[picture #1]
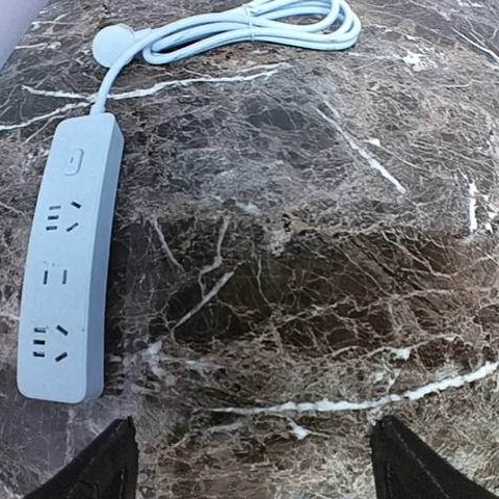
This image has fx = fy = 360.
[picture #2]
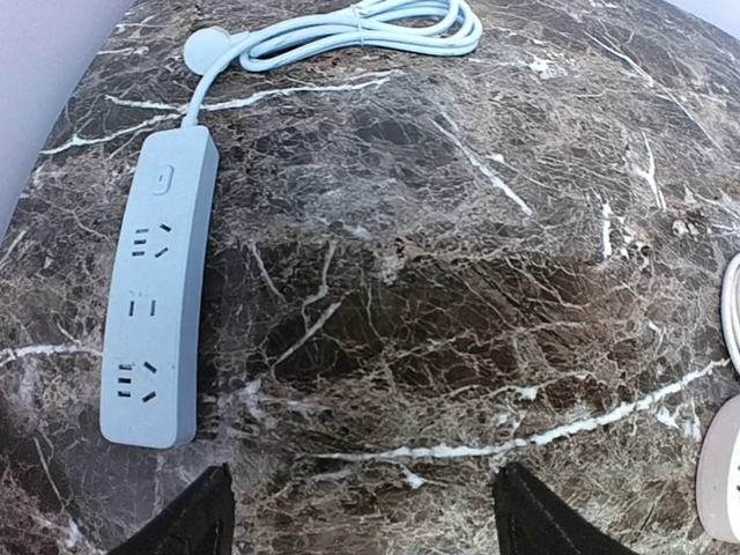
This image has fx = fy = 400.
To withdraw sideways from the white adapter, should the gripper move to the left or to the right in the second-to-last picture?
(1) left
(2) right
2
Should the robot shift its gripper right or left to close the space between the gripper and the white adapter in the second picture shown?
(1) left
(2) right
1
